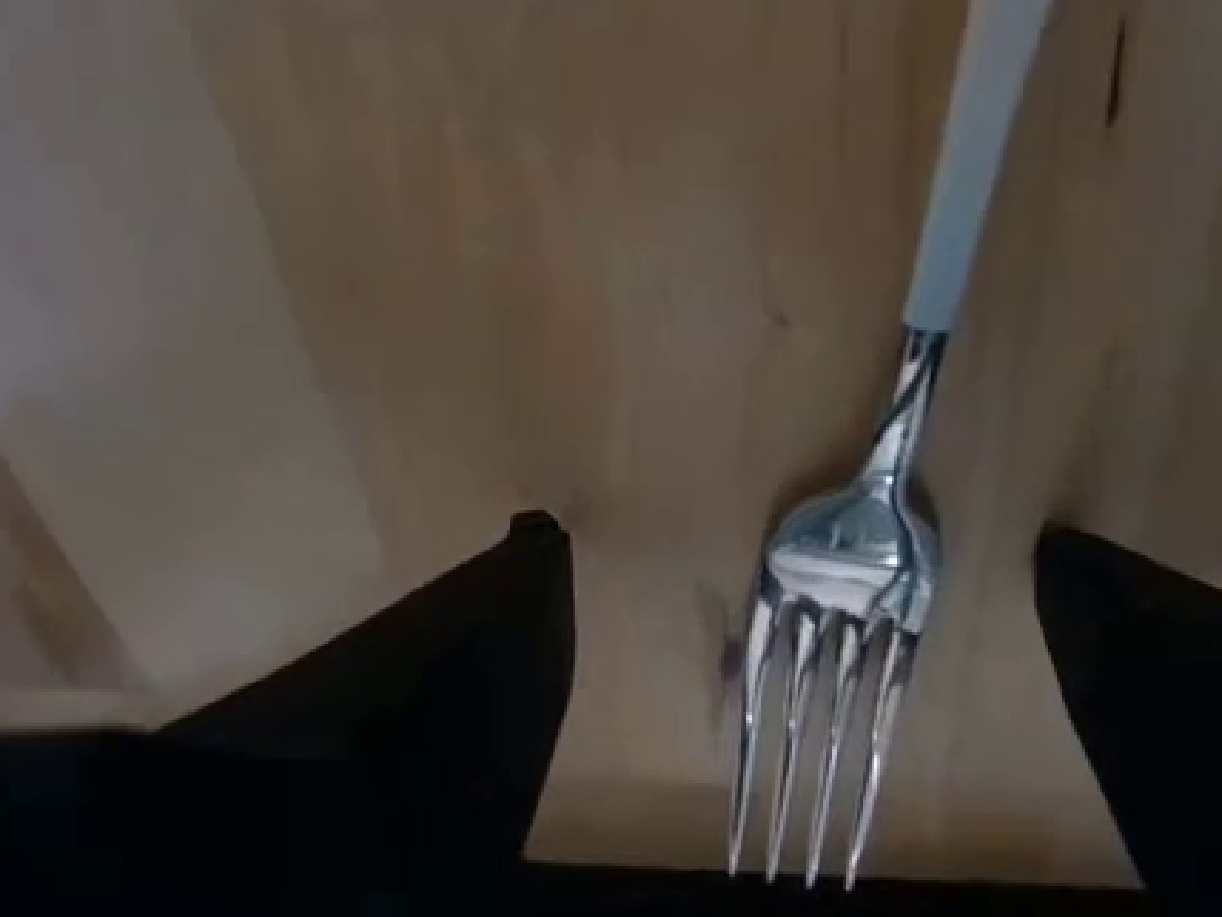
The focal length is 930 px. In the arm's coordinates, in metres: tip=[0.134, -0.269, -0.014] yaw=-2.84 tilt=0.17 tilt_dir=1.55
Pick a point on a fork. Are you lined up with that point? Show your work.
Fork: pixel (847, 576)
Spot straight below the gripper: (827, 540)
Gap right in the picture ≈ 0.003 m
Gap up in the picture ≈ -0.006 m
Picture right, in the arm's axes = (cos(yaw), sin(yaw)) = (cos(-2.84), sin(-2.84)) = (-0.955, -0.297)
Picture up, in the arm's axes = (-sin(yaw), cos(yaw)) = (0.297, -0.955)
Move = gap right × picture right + gap up × picture up = 0.003 × (-0.955, -0.297) + (-0.006) × (0.297, -0.955) = (-0.005, 0.005) m
New position = tip + move = (0.134, -0.269) + (-0.005, 0.005) = (0.129, -0.264) m
Distance to move = √((-0.005)² + 0.005²) = 0.007 m
Lined up (within 0.02 m)? 0.007 < 0.02, so yes
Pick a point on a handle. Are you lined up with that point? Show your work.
Handle: pixel (995, 86)
Spot straight below the gripper: (827, 540)
Gap right in the picture ≈ 0.014 m
Gap up in the picture ≈ 0.054 m
Picture right, in the arm's axes = (cos(yaw), sin(yaw)) = (cos(-2.84), sin(-2.84)) = (-0.955, -0.297)
Picture up, in the arm's axes = (-sin(yaw), cos(yaw)) = (0.297, -0.955)
Move = gap right × picture right + gap up × picture up = 0.014 × (-0.955, -0.297) + 0.054 × (0.297, -0.955) = (0.003, -0.056) m
New position = tip + move = (0.134, -0.269) + (0.003, -0.056) = (0.137, -0.325) m
Distance to move = √(0.003² + (-0.056)²) = 0.056 m
Lined up (within 0.02 m)? 0.056 ≥ 0.02, so no
